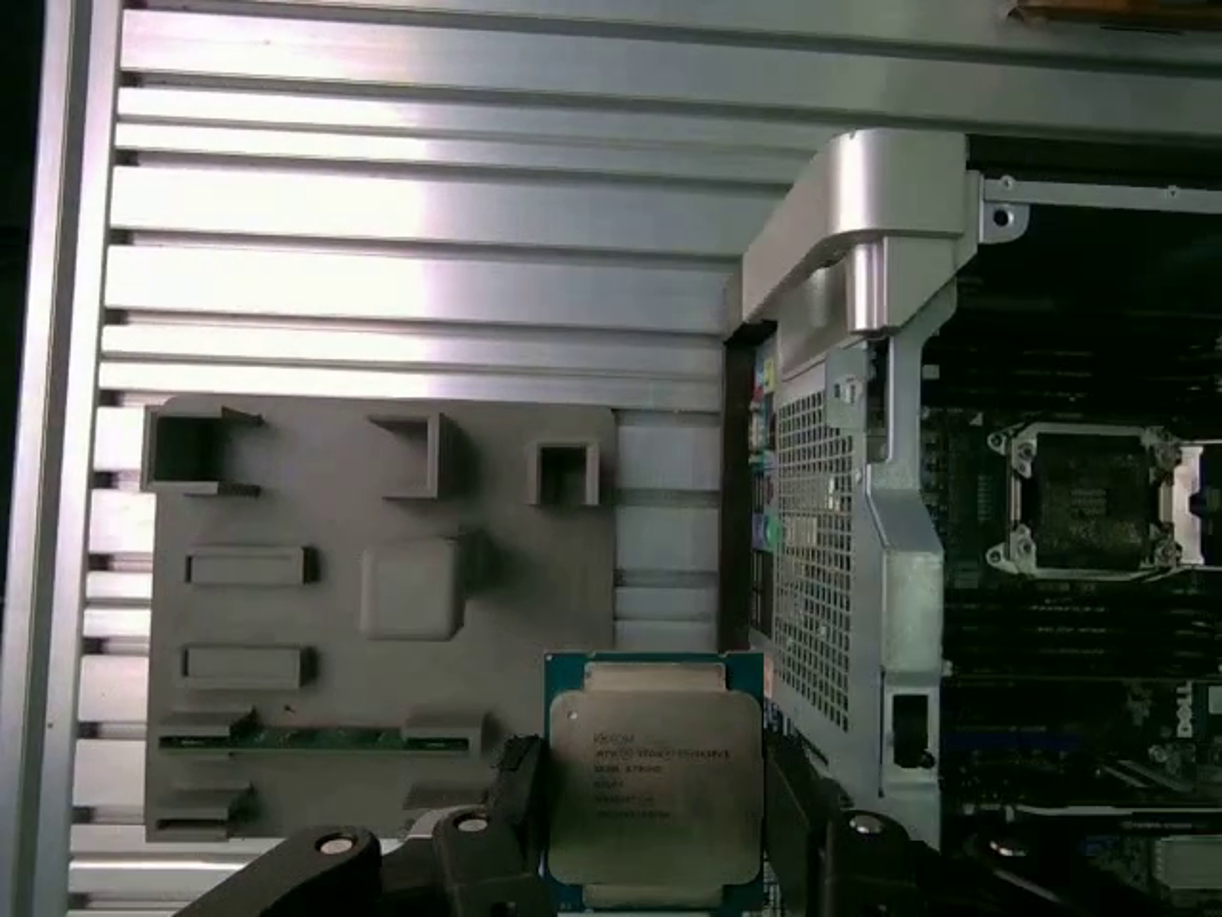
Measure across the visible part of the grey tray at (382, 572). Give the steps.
Actual size: about 21.6 cm
Opposite edges: (153, 617), (611, 617)
Apparent size = 611 - 153 = 458 px
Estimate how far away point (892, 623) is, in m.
0.21
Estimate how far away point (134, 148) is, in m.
0.37
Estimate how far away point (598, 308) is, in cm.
37.7
